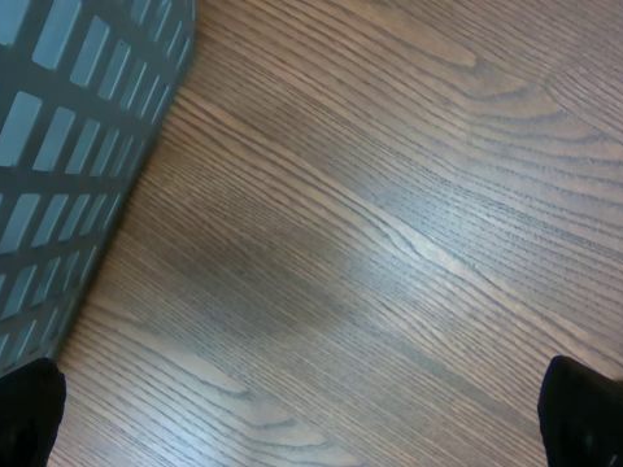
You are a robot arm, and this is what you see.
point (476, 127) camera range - 29.4 cm
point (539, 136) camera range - 29.4 cm
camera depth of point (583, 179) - 29.5 cm
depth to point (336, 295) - 30.1 cm
